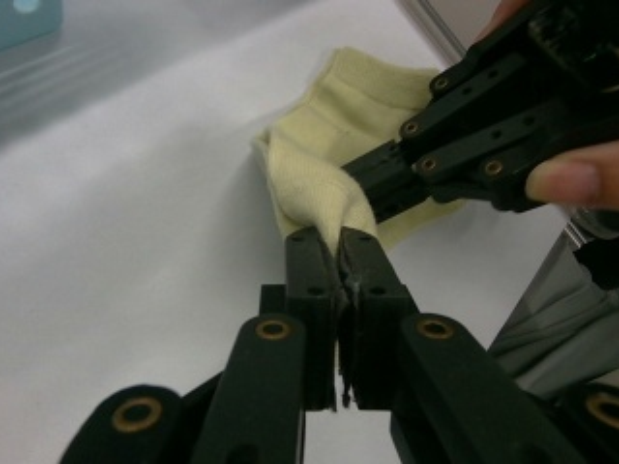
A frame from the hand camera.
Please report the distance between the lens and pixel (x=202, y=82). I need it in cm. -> 18.4 centimetres.
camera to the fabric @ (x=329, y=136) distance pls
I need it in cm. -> 20.2 centimetres.
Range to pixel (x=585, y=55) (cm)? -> 13.4 centimetres.
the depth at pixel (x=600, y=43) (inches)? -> 5.1 inches.
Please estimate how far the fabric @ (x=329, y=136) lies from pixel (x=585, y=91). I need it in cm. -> 10.3 centimetres.
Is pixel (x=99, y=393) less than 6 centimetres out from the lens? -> No.
